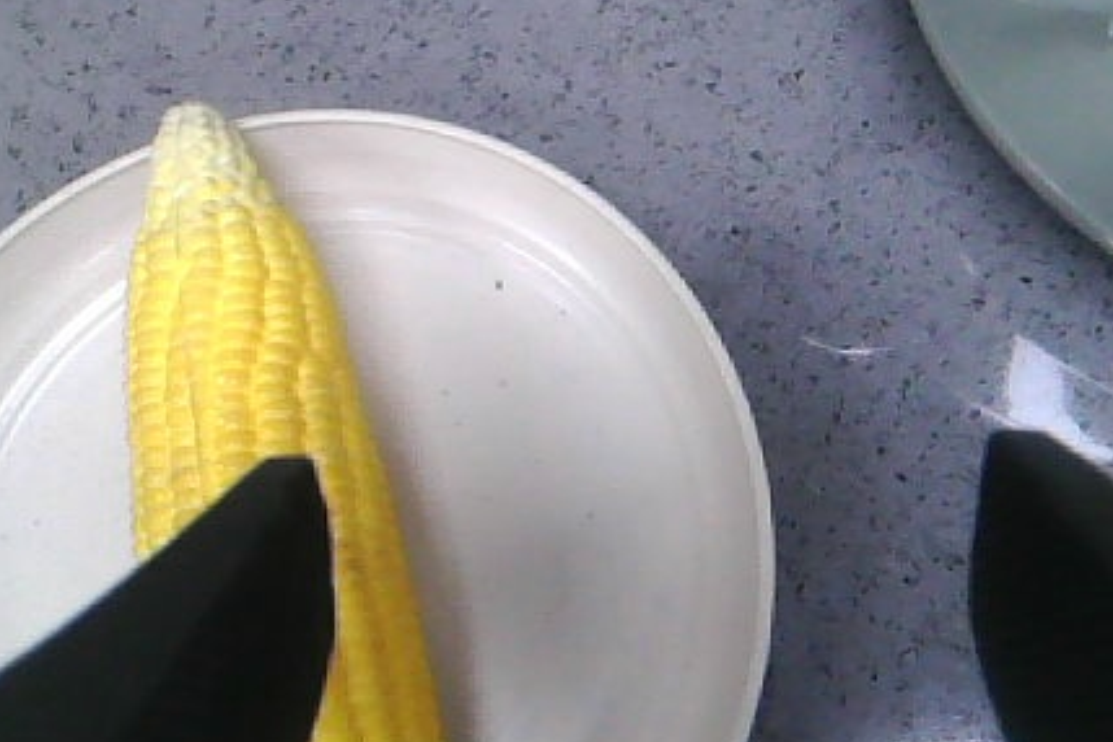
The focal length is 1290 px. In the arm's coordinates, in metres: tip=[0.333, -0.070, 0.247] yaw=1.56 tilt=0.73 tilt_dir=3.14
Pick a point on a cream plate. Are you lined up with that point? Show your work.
Cream plate: pixel (556, 395)
Spot straight below the gripper: (640, 618)
Offset right in the picture ≈ -0.020 m
Offset up in the picture ≈ 0.047 m
Picture right, in the arm's axes = (cos(yaw), sin(yaw)) = (cos(1.56), sin(1.56)) = (0.011, 1.000)
Picture up, in the arm's axes = (-sin(yaw), cos(yaw)) = (-1.000, 0.011)
Move = offset right × picture right + offset up × picture up = -0.020 × (0.011, 1.000) + 0.047 × (-1.000, 0.011) = (-0.047, -0.019) m
Target = tip + move = (0.333, -0.070) + (-0.047, -0.019) = (0.286, -0.089) m
Distance to move = √((-0.047)² + (-0.019)²) = 0.051 m
Lined up (within 0.02 m)? 0.051 ≥ 0.02, so no
